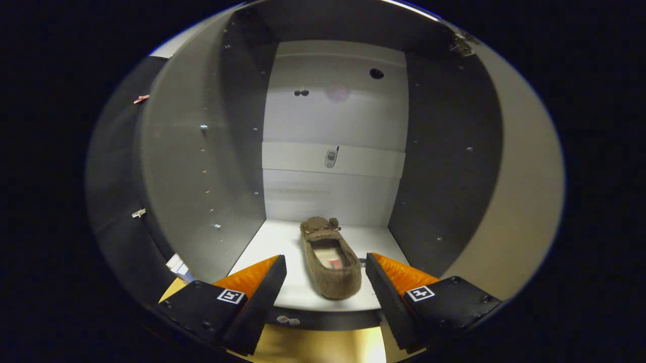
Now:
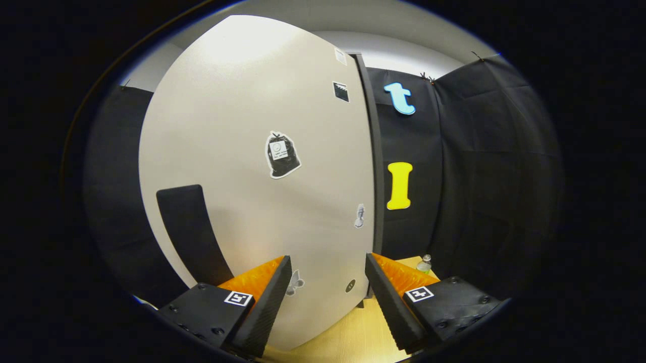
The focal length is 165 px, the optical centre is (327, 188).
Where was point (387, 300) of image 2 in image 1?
on the gripper
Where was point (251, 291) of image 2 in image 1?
on the gripper
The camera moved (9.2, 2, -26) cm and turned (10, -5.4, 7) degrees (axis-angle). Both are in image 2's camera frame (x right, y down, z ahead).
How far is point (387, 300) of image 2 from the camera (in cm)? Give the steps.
Same point in image 1: it moves with the camera, so can't triangulate
Depth by eye ≈ 7.5 cm
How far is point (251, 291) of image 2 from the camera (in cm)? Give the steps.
Same point in image 1: it moves with the camera, so can't triangulate
Depth by eye ≈ 7.7 cm
